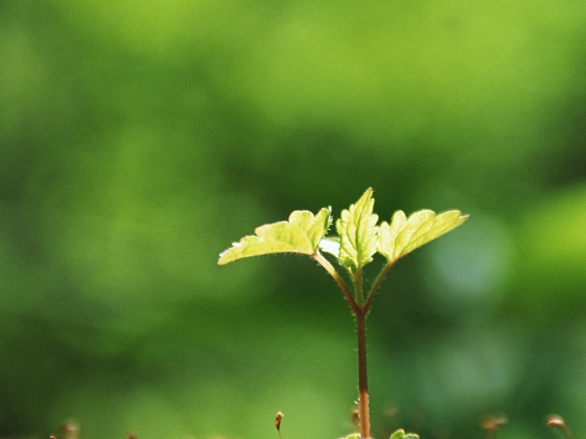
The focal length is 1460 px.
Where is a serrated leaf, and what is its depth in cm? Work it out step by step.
Position in the image: (281, 236)
Endpoints: (217, 259), (329, 221)
Apparent size = √((329 − 217)² + (259 − 221)²) = 118 px
Physical size ≈ 1.7 cm
Distance = focal length × physical size ÷ apparent size = 1460 × 1.7 ÷ 118 = 21.0 cm
